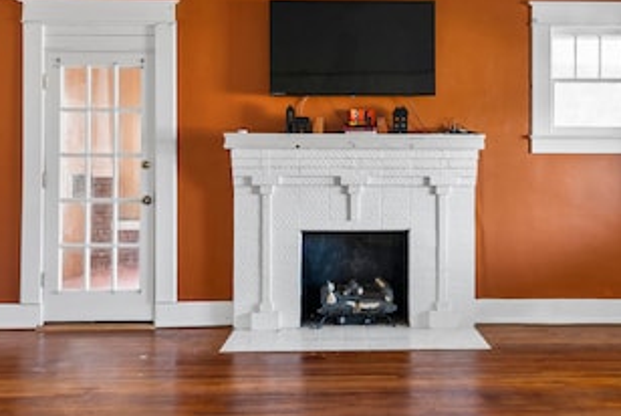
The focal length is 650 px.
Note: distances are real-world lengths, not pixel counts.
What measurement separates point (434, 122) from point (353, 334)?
170 cm

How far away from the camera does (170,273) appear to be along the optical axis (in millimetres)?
5046

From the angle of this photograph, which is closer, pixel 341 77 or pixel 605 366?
pixel 605 366

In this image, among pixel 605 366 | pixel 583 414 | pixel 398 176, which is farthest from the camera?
pixel 398 176

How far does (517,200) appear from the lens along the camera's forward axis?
495 cm

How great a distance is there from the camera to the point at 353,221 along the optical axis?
4841mm

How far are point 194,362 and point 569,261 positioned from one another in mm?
2883

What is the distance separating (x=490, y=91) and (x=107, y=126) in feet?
9.72

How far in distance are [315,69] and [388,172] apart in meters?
0.95

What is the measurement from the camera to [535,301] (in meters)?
4.98

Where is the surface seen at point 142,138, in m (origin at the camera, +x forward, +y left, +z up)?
(5.06, 1.28, 0.54)

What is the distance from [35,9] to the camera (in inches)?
196

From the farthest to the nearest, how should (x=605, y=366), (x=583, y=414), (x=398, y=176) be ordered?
(x=398, y=176) > (x=605, y=366) > (x=583, y=414)

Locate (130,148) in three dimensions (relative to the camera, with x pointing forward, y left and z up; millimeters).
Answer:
(5080, 1373, 469)

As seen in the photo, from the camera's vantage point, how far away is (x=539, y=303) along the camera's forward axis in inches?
196

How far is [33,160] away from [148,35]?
1.28 metres

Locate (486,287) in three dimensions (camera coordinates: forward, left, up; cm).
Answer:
(501, -138, -61)

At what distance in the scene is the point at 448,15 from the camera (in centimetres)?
486

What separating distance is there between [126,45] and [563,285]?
152 inches

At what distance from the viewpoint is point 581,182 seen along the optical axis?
4.91m

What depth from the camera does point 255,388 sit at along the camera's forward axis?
3693mm

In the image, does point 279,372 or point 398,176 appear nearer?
point 279,372

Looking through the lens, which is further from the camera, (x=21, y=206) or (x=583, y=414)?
(x=21, y=206)
